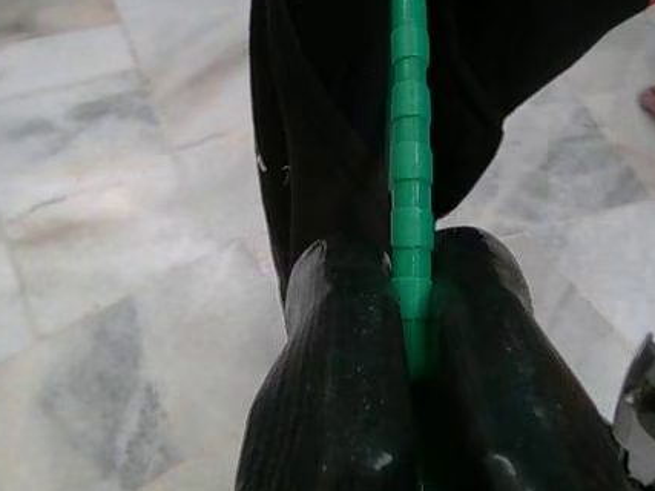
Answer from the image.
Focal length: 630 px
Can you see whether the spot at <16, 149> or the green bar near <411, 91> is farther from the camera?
the spot at <16, 149>
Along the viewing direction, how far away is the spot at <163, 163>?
approx. 966 millimetres
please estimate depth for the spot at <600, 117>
approx. 983 millimetres
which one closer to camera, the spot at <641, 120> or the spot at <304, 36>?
the spot at <304, 36>
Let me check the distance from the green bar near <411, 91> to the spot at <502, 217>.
approx. 859 millimetres
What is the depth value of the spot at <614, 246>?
approx. 888 millimetres
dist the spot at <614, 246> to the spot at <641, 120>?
approx. 244 millimetres
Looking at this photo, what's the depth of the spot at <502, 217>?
approx. 915 millimetres
